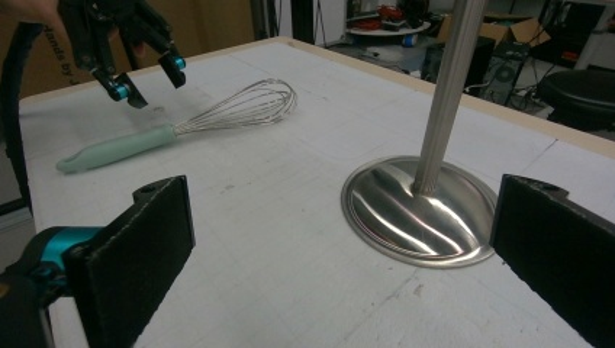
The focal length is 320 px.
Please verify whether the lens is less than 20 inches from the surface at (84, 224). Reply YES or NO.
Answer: YES
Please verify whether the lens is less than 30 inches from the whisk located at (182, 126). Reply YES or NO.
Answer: YES
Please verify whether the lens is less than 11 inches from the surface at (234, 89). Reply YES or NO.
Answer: NO
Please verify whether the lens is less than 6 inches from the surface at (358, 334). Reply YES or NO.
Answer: NO
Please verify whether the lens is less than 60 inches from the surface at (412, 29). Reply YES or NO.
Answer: NO
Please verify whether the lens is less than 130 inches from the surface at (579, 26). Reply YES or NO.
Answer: YES
